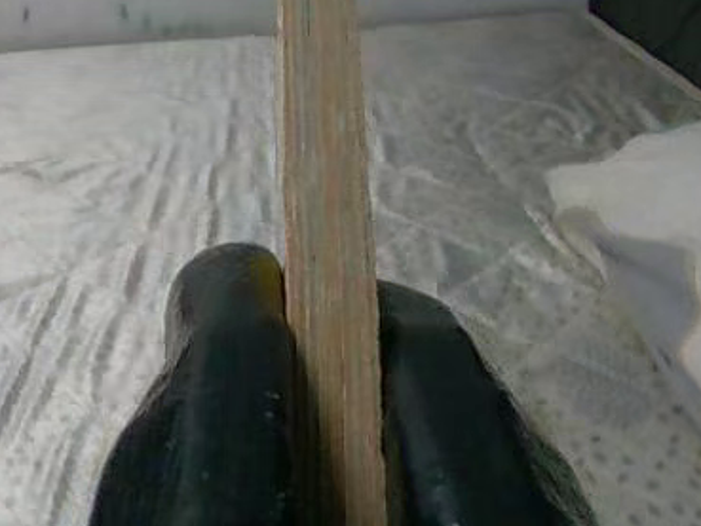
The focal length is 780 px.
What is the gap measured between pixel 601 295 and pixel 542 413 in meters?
0.169

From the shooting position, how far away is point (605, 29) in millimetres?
1350

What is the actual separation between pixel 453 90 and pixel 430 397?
3.650ft

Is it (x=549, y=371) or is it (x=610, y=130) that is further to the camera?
(x=610, y=130)

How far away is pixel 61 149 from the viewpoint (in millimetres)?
1013

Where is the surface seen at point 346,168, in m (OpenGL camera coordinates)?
(-0.001, 0.011, -0.087)

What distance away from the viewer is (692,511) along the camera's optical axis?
1.702 ft

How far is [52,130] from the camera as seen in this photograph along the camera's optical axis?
42.05 inches

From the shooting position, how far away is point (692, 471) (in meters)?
0.547

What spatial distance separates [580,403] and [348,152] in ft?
1.813

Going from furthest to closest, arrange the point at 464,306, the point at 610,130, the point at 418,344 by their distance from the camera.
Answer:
the point at 610,130, the point at 464,306, the point at 418,344

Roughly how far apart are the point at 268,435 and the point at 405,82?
3.803ft

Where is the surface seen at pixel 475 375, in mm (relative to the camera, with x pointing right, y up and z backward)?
(11, -10, -73)

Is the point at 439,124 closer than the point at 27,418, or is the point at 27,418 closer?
the point at 27,418

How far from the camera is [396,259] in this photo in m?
0.772

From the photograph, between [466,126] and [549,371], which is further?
[466,126]

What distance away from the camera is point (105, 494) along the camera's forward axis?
0.063 meters

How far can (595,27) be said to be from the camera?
1.354 metres

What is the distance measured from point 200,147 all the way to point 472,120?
361mm

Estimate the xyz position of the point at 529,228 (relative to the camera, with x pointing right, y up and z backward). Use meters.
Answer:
(0.179, 0.035, -0.818)

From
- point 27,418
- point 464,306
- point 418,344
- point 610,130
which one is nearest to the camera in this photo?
point 418,344

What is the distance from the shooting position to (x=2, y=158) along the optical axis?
0.989m

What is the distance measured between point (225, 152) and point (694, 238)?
1.914 feet
